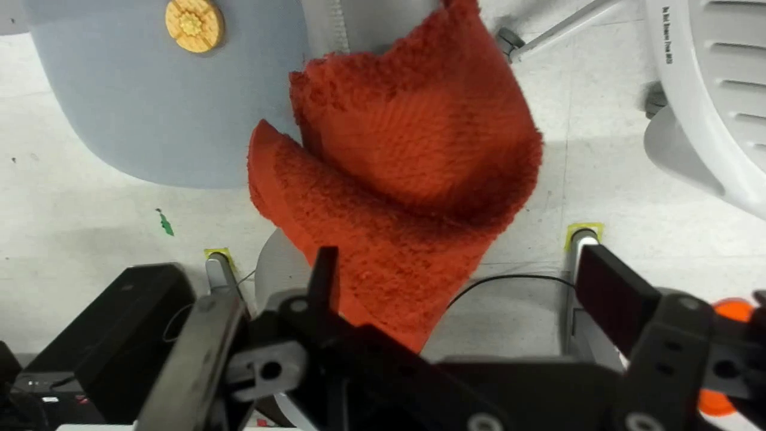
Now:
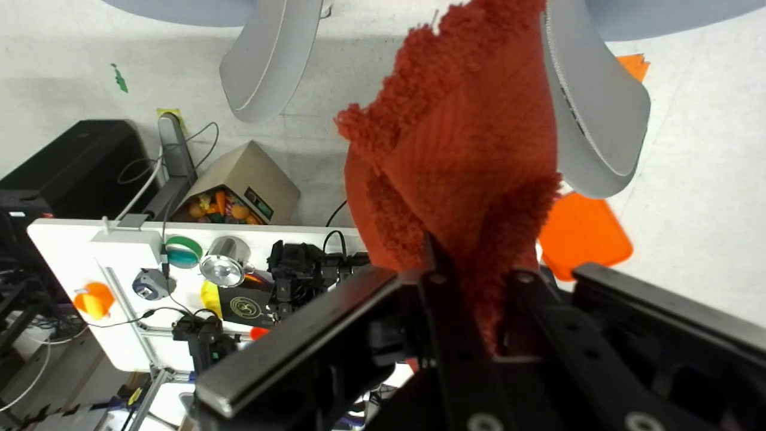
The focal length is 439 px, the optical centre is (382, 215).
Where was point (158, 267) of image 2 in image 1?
out of view
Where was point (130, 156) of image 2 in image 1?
[178, 304]
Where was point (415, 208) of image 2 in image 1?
moved
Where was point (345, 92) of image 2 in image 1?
hidden
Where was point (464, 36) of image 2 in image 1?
moved
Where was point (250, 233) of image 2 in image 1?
out of view
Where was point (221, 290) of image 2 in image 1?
out of view
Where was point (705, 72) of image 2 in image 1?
out of view
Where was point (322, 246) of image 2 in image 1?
out of view
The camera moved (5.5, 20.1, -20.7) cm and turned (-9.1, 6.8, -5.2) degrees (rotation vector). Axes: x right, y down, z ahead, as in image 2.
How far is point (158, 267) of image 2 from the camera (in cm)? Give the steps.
In image 1: out of view, so can't triangulate
Estimated depth: about 98.8 cm
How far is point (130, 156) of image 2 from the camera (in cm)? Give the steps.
In image 1: (178, 304)
Lens distortion: small
Without the rotation = (178, 304) rotated by (9.1, -6.8, 5.2) degrees = (110, 215)
Parallax in y = 215 - 156 = 59 px
Pixels from centre = 215 - 215 = 0 px
Depth = (focal length * move down - pixels from centre * move ahead) / parallax = (439 * 20.1 - 0 * (-20.7)) / 59 = (8823.9 - 0) / 59 = 8823.9 / 59 = 149.6 cm
